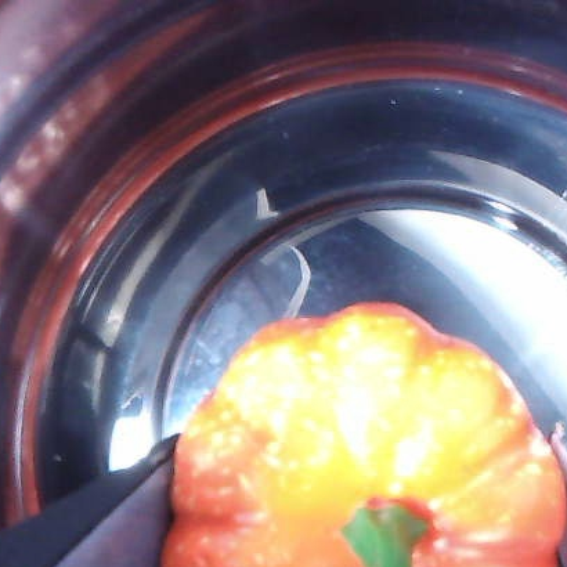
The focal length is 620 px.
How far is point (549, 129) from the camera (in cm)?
15.5
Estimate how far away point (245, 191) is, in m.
0.17
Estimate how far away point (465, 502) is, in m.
0.11
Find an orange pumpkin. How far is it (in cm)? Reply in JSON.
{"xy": [363, 472], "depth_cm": 10.7}
